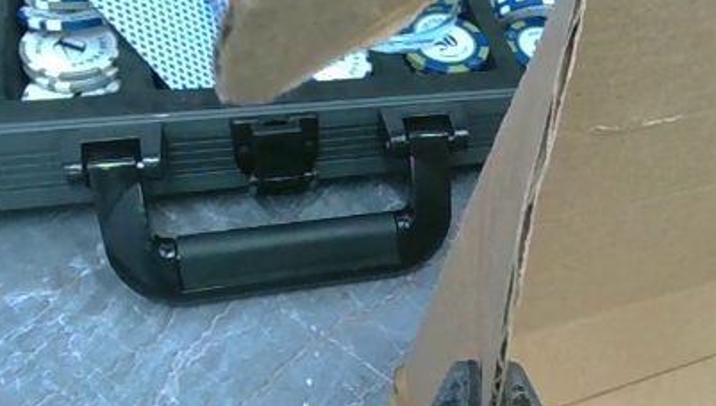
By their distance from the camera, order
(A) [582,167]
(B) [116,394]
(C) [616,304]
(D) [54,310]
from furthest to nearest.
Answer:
(D) [54,310], (B) [116,394], (C) [616,304], (A) [582,167]

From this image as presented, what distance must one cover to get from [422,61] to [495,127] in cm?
4.3

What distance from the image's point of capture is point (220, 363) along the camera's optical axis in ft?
1.028

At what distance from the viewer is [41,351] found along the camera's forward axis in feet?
1.036

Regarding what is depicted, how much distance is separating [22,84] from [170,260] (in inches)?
3.97

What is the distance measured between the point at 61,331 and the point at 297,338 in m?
0.090

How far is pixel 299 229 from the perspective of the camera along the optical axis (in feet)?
1.064

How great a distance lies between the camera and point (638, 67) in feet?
0.405

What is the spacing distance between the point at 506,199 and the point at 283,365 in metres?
0.203

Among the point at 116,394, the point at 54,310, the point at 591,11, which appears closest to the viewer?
the point at 591,11

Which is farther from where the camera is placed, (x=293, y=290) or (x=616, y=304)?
(x=293, y=290)

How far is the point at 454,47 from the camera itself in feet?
1.161

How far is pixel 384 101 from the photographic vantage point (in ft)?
1.075

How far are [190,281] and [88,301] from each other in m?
0.045

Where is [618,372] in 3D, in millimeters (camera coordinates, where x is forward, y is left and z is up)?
(288, -102, -66)

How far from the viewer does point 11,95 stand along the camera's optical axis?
0.335m

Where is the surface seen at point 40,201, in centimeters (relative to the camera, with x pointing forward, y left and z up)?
(33.5, 12.3, -0.1)

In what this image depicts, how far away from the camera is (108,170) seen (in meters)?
0.308

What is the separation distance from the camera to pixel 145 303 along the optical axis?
1.085ft

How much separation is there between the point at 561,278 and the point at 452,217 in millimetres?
159

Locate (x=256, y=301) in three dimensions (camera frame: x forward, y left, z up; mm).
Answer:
(333, 41, -42)

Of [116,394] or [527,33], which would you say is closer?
[116,394]

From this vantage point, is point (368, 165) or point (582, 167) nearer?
point (582, 167)
